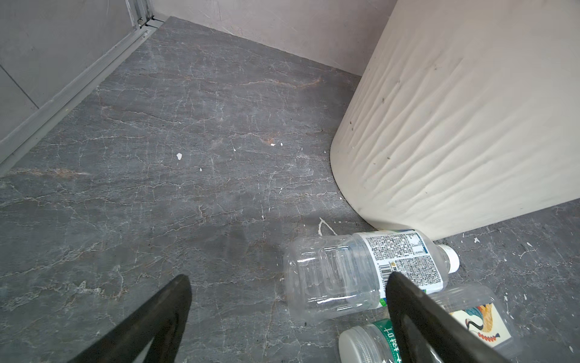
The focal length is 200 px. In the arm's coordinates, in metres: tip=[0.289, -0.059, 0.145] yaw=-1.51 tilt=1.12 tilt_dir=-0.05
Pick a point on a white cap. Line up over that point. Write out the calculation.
White cap: pixel (454, 259)
Where the gripper would land: (257, 314)
Error right in the picture ~ 0.213 m
Error up in the picture ~ 0.046 m
Picture right, in the arm's axes = (cos(yaw), sin(yaw)) = (cos(-1.51), sin(-1.51)) = (0.061, -0.998)
Picture up, in the arm's axes = (-sin(yaw), cos(yaw)) = (0.998, 0.061)
Move = error right * picture right + error up * picture up = 0.213 * (0.061, -0.998) + 0.046 * (0.998, 0.061) = (0.059, -0.210) m
Goal = tip + move = (0.289, -0.059) + (0.059, -0.210) = (0.348, -0.269) m
Length of the move = sqrt(0.059**2 + (-0.210)**2) = 0.218 m
Lined up to begin with (within 0.02 m)? 0.218 >= 0.02, so no
